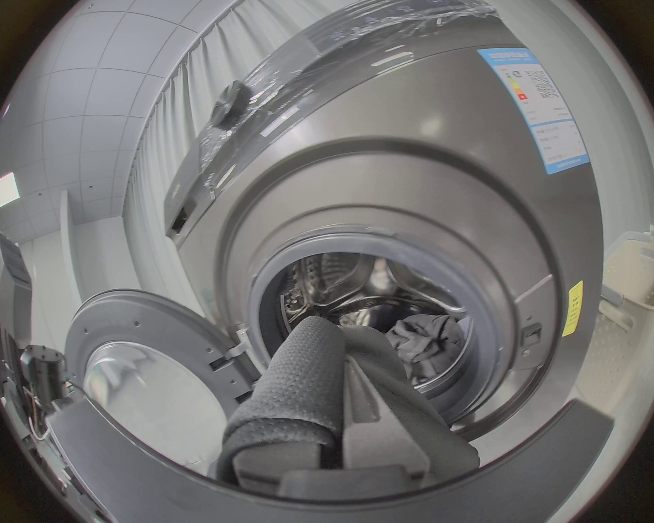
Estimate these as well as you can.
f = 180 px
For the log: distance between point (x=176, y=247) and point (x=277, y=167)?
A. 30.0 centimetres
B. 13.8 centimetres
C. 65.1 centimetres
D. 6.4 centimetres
A
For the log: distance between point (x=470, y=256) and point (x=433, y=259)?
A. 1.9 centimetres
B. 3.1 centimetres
B
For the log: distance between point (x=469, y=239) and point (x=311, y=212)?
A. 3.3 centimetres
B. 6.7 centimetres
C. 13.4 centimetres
C
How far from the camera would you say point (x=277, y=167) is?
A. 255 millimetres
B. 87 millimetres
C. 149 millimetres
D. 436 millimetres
C
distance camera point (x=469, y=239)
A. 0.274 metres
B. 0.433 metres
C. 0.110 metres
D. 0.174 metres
C
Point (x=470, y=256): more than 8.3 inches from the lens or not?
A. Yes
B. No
B
